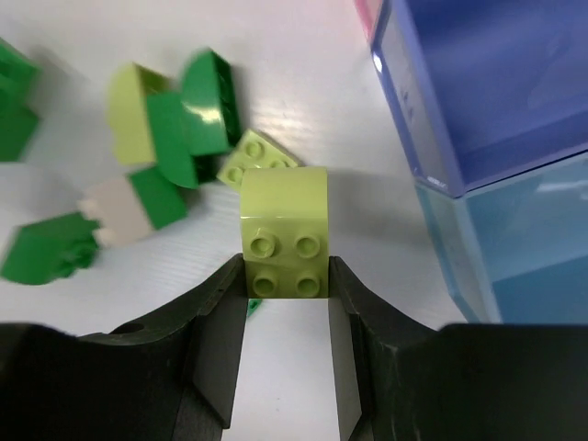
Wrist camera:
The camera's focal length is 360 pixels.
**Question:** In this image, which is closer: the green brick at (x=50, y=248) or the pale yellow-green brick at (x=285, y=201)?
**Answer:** the pale yellow-green brick

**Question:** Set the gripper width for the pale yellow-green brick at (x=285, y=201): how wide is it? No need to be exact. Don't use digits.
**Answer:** three centimetres

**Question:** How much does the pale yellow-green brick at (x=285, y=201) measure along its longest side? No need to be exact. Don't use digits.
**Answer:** five centimetres

